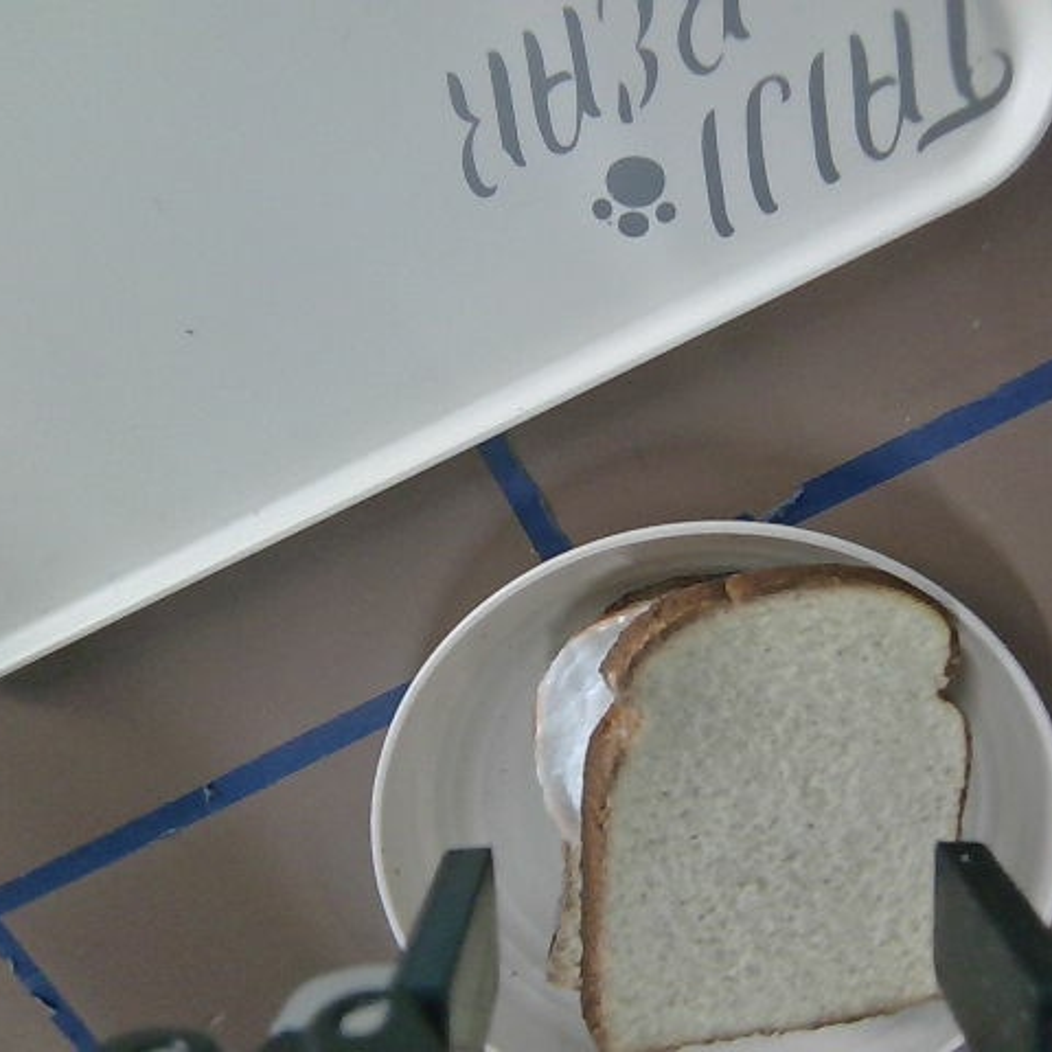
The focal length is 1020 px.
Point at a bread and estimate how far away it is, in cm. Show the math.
Pixel: (774, 779)
Edge pixels: (581, 808), (961, 808)
Apparent size = 961 - 581 = 380 px
Physical size ≈ 10.4 cm
Distance from the camera = focal length × physical size / apparent size = 1020 × 10.4 / 380 = 27.9 cm
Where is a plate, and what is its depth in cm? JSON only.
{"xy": [452, 787], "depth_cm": 30.7}
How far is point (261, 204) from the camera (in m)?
0.267
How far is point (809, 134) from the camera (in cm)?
25.5
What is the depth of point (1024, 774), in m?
0.288
